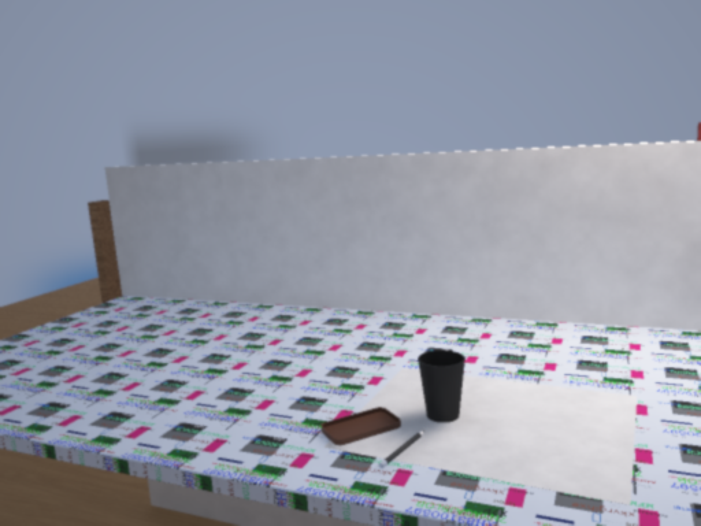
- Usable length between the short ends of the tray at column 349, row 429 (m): 0.12 meters
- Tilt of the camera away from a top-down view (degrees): 78 degrees
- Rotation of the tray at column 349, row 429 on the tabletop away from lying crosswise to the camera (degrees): 27 degrees
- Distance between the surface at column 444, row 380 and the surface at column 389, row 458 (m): 0.16 meters
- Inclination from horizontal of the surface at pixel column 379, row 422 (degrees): 5 degrees
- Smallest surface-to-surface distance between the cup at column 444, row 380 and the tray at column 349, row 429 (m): 0.05 meters
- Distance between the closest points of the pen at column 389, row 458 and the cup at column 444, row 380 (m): 0.04 meters
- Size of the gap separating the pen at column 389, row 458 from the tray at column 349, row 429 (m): 0.04 meters
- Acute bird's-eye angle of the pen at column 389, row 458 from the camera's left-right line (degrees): 53 degrees
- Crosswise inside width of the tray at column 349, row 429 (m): 0.07 meters
